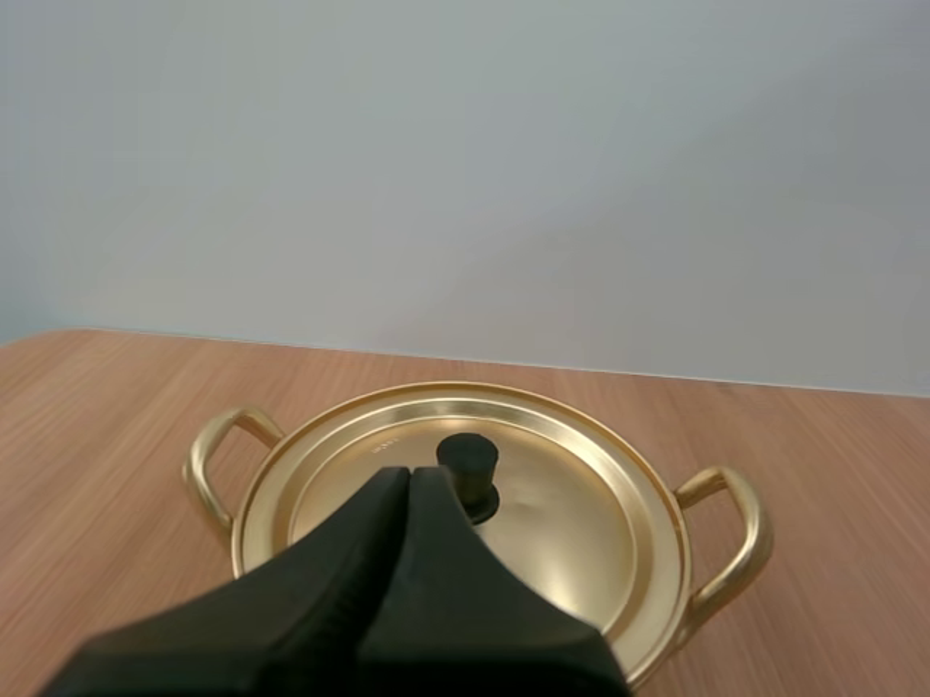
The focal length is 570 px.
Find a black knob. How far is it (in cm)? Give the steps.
Location: (470, 456)
Edges: (455, 434), (496, 508)
Size in the image = sqrt((496 - 455)^2 + (508 - 434)^2) = 85 px
Real size ≈ 3.2 cm
Distance = focal length * real size / size in the image = 570 * 3.2 / 85 = 21.5 cm
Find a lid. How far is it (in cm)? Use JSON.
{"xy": [586, 523], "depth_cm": 22.2}
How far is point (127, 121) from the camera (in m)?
0.364
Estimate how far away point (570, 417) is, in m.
0.275
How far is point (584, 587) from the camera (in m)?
0.195
